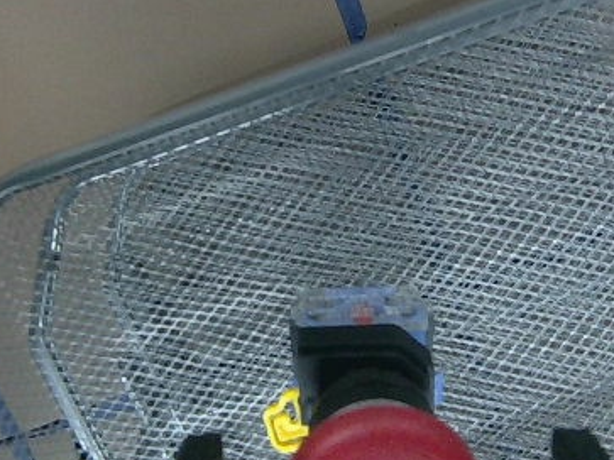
Along the viewing direction, how far away is the spot at pixel (391, 308), in inches? Number only. Answer: 8.8
Along the viewing direction, how far away is the spot at pixel (219, 36), in inches? Number only. Answer: 13.8
Along the viewing direction, how far away is the spot at pixel (342, 43), in inches? Number only. Answer: 13.7
Along the viewing direction, how far away is the spot at pixel (418, 449), in inches? Number only. Answer: 6.7
Along the viewing direction, how far away is the spot at pixel (391, 301), in inches? Number only. Answer: 9.0
Along the viewing direction, how far away is the spot at pixel (374, 406), in inches? Number only. Answer: 6.9
Looking at this photo, what's the depth of the spot at pixel (0, 388), in inches? Number only. Answer: 16.2
If I drew a straight line from the spot at pixel (391, 301) to the spot at pixel (342, 43), how long would it be, in inches? Number only. Answer: 6.3
